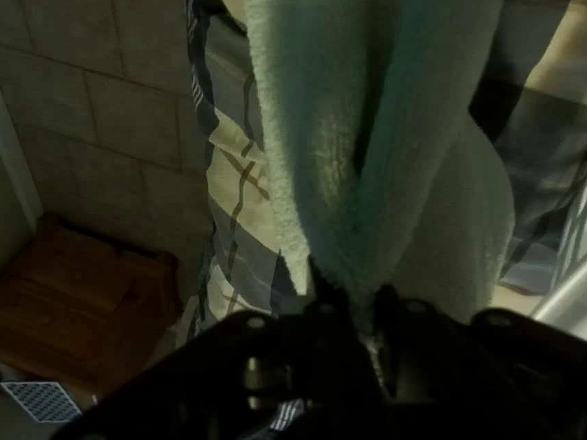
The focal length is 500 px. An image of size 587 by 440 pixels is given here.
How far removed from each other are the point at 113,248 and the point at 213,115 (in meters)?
1.745

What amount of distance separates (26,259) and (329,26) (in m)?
2.263

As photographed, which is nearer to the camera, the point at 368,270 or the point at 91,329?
the point at 368,270

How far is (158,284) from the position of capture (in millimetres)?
2108

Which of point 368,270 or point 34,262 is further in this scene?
point 34,262

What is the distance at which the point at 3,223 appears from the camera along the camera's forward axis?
1.986m

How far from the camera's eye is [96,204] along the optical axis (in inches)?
81.33

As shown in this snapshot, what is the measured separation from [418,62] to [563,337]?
0.259 feet

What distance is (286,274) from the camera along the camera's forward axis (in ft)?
2.229

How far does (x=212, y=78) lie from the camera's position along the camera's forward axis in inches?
22.90

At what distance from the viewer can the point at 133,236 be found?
214.1 cm

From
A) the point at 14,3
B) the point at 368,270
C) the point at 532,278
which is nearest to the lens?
the point at 368,270

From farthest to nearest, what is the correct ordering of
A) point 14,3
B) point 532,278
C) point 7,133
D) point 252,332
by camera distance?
point 7,133 > point 14,3 > point 532,278 > point 252,332

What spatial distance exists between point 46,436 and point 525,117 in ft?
7.327

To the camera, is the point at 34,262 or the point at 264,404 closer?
the point at 264,404

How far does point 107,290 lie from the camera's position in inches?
79.97

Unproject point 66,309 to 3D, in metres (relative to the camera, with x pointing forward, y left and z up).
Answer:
(1.939, 0.901, -0.354)

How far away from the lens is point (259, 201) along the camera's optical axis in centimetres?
62.3

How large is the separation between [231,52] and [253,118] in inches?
2.83

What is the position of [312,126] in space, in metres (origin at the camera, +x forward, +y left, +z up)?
(0.148, -0.005, 0.027)

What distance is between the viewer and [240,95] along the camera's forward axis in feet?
1.790

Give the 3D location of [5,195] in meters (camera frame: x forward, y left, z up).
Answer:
(1.966, 1.166, 0.099)

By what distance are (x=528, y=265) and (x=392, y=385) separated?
434 mm
